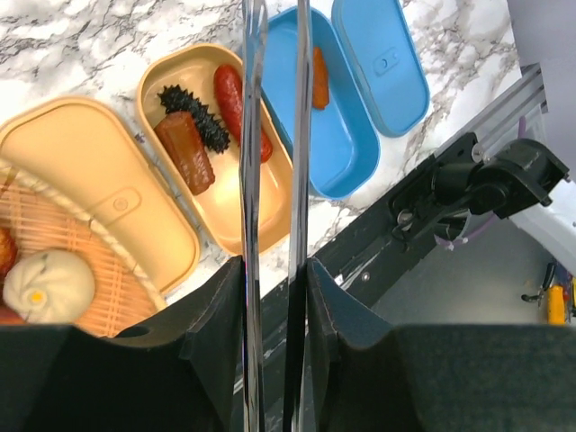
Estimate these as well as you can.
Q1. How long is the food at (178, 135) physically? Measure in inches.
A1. Estimated 2.8 inches.

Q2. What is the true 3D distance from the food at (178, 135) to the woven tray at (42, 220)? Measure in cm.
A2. Roughly 12.3 centimetres.

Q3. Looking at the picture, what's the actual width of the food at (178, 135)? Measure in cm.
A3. My estimate is 3.0 centimetres.

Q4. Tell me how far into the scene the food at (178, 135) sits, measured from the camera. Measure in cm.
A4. It's about 29.5 centimetres away.

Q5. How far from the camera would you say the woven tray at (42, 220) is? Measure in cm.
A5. Estimated at 26.8 centimetres.

